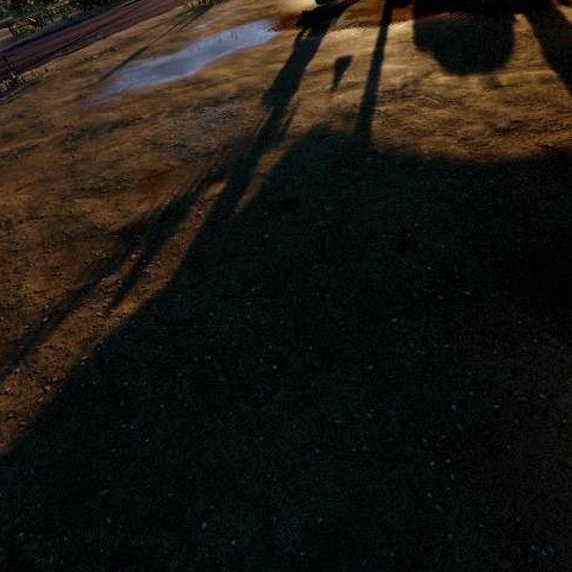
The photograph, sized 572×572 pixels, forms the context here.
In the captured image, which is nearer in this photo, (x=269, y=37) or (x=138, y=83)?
(x=138, y=83)

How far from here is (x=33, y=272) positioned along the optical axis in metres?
6.74

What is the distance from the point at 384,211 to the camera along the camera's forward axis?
5765mm

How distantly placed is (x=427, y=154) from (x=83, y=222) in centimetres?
663

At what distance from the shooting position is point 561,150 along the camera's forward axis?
5727 millimetres

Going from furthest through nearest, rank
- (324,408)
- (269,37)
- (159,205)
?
(269,37) → (159,205) → (324,408)

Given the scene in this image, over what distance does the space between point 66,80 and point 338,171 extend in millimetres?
13955

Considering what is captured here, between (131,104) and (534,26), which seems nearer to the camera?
(534,26)

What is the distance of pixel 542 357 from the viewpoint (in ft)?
12.4

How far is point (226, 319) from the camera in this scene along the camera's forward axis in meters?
5.09

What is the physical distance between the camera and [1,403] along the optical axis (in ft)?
16.6

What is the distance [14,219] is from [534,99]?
426 inches

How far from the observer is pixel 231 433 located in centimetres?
413

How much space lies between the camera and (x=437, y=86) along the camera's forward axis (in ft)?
26.8

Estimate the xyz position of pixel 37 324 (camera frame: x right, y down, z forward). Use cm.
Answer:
(-368, 53, 590)

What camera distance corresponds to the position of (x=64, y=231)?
7.40 metres

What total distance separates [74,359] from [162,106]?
845 centimetres

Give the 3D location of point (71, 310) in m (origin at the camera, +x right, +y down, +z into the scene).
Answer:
(-3.20, 0.34, 5.91)

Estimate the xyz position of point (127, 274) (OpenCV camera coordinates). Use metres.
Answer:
(-2.51, -0.22, 6.20)

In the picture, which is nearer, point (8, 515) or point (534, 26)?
point (8, 515)

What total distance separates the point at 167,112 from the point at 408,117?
6.72 meters

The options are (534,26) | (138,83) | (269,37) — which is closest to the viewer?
(534,26)

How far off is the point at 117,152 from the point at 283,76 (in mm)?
5043
